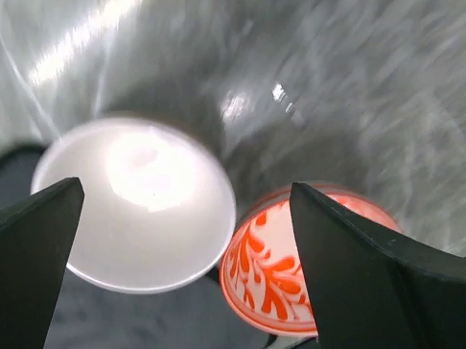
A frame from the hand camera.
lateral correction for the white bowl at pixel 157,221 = Left.
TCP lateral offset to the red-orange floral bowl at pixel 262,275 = 51 mm to the right.
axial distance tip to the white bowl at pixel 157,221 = 46 mm.
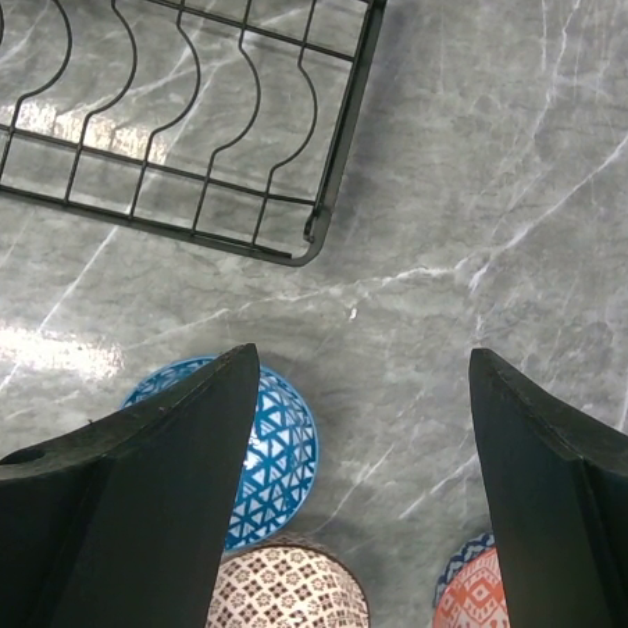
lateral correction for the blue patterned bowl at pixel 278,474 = Left.
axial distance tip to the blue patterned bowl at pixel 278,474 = 50 mm.
